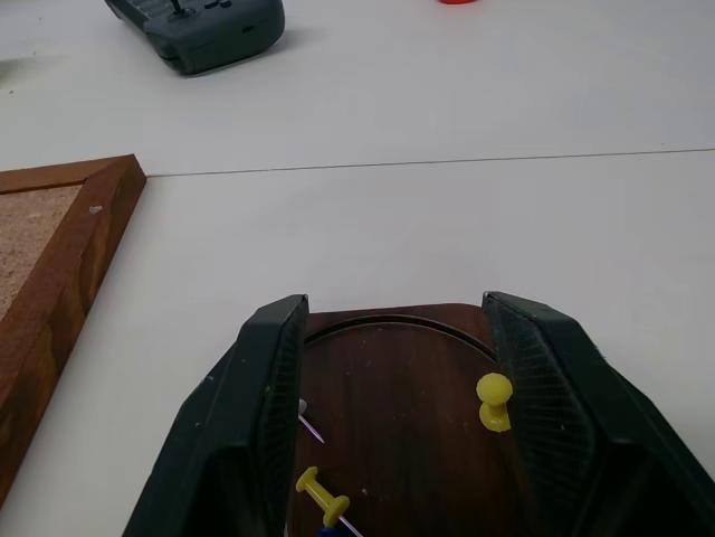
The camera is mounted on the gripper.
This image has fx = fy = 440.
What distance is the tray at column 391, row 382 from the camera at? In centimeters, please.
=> 13.5
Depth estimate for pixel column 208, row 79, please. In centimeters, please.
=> 31.6
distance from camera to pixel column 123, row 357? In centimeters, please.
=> 15.3
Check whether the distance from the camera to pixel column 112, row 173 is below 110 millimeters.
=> Nope.
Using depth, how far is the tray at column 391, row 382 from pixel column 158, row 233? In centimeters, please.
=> 13.0
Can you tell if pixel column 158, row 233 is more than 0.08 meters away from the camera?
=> Yep.
